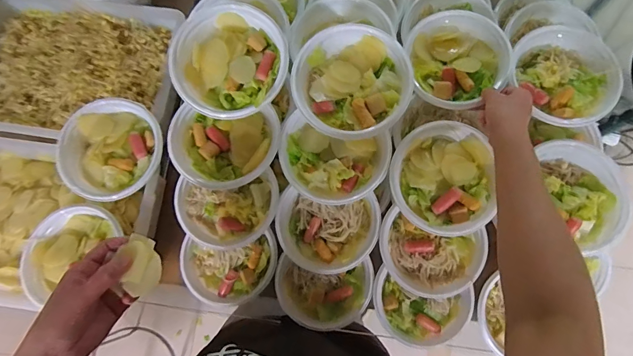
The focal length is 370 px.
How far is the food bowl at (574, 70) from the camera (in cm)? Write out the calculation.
Edges: (510, 76), (623, 76)
Actual size: about 18.5 cm
Size in the image = 623 - 510 = 113 px
Distance from the camera = focal length * actual size / size in the image = 370 * 18.5 / 113 = 60.6 cm
